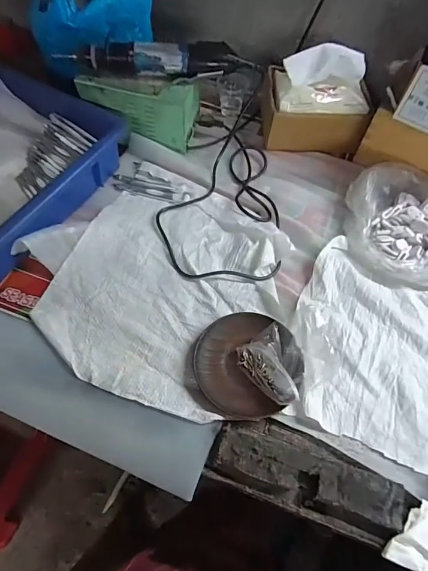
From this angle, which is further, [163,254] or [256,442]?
[163,254]

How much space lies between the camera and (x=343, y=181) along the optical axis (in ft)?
1.797

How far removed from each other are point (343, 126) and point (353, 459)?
452 mm

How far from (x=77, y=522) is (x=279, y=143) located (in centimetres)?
95.1

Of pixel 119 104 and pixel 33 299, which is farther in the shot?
pixel 119 104

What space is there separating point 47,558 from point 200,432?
0.760 meters

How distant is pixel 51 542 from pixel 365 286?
36.11 inches

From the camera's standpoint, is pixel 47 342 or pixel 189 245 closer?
pixel 47 342

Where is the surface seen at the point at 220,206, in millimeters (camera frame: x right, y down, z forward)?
(10, -113, 505)

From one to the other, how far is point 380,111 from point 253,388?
1.325ft

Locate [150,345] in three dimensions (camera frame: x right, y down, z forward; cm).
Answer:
(-7.3, 6.9, 40.8)

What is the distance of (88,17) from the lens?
1.499ft

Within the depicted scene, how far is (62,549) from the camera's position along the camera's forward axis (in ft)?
2.726

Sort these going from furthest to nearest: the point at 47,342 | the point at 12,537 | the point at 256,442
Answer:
the point at 12,537 → the point at 47,342 → the point at 256,442

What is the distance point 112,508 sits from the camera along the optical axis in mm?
864

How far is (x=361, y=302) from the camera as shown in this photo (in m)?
0.443

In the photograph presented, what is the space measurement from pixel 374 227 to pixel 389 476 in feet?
1.010

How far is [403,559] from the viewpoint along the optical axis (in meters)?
0.320

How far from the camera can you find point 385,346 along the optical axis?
414mm

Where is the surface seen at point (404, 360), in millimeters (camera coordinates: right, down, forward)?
(219, 86, 406)

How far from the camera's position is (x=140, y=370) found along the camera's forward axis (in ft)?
1.286

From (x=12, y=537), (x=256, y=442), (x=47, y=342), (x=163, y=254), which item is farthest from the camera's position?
(x=12, y=537)

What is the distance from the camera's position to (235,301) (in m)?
0.437
